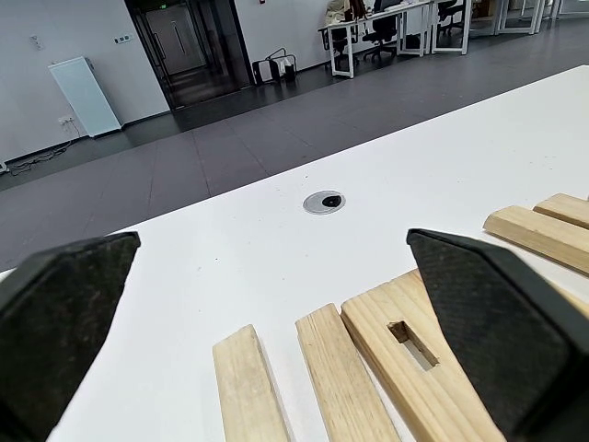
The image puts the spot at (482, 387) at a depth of 64 mm.
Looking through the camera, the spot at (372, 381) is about 186 mm away.
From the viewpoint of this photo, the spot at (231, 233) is 420 mm away.
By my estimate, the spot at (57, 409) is 57 mm from the camera.
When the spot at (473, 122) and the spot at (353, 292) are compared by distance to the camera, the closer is the spot at (353, 292).
